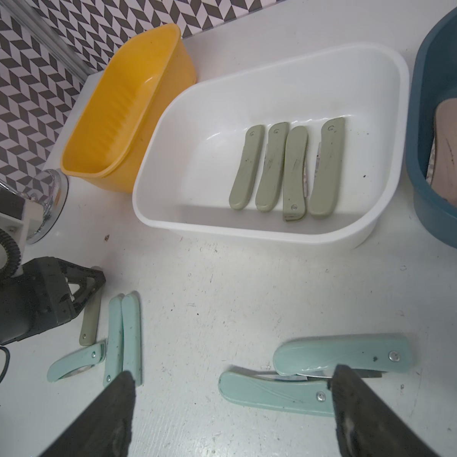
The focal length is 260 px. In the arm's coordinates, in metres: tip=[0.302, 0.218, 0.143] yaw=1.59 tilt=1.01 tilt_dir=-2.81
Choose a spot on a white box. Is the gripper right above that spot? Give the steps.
White box: at (288, 79)
Going straight down, the gripper lands at: (292, 380)
Error right in the image ~ 0.039 m
Error up in the image ~ 0.244 m
Image right, in the arm's axes = (cos(yaw), sin(yaw)) = (cos(1.59), sin(1.59)) = (-0.019, 1.000)
Image up, in the arm's axes = (-sin(yaw), cos(yaw)) = (-1.000, -0.019)
Move = error right * image right + error up * image up = 0.039 * (-0.019, 1.000) + 0.244 * (-1.000, -0.019) = (-0.245, 0.034) m
Target = tip + move = (0.302, 0.218) + (-0.245, 0.034) = (0.057, 0.252) m
Length of the move = sqrt((-0.245)**2 + 0.034**2) = 0.247 m
Lined up (within 0.02 m)? 0.247 >= 0.02, so no
